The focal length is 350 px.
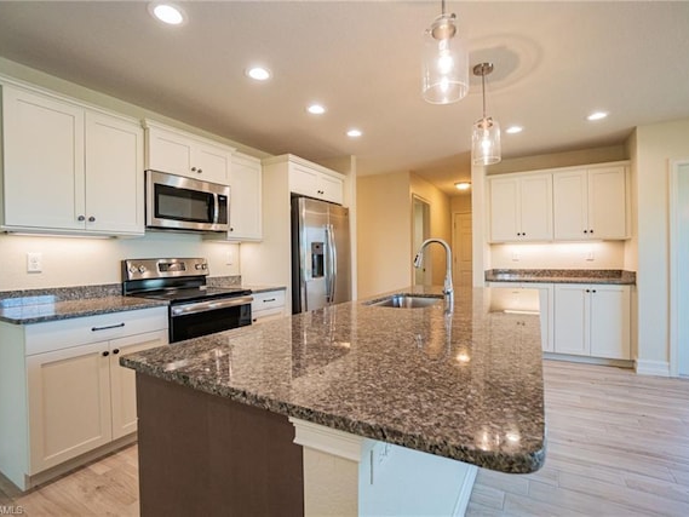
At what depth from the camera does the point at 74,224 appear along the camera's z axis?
2.17 m

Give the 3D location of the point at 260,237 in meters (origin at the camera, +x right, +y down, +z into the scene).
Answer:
(-0.81, -0.20, 3.45)

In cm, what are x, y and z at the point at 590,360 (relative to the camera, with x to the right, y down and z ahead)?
(265, 109, 365)

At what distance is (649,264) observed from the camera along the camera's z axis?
3.21 meters

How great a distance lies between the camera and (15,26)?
182 cm

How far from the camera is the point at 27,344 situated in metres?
1.74

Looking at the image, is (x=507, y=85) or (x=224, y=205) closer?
(x=507, y=85)

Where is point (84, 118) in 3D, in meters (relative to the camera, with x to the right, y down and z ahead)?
(-1.59, -0.86, 2.20)

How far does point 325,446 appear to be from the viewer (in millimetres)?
669

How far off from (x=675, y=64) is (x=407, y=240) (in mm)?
3225

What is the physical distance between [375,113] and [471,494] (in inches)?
105

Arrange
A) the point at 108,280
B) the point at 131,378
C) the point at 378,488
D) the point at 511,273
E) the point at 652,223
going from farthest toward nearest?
the point at 511,273 → the point at 652,223 → the point at 108,280 → the point at 131,378 → the point at 378,488

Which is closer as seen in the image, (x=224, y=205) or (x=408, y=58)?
(x=408, y=58)

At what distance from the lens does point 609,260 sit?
386cm

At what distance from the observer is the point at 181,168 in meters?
2.73

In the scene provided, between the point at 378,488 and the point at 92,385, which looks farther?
the point at 92,385

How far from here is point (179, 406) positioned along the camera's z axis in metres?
0.99

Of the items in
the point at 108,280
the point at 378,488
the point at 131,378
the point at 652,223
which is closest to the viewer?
the point at 378,488

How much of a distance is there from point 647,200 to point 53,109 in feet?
15.4

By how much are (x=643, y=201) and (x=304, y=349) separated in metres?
3.76

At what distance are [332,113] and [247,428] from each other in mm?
2599

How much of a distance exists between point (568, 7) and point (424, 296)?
1701 mm

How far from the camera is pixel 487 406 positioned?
62cm
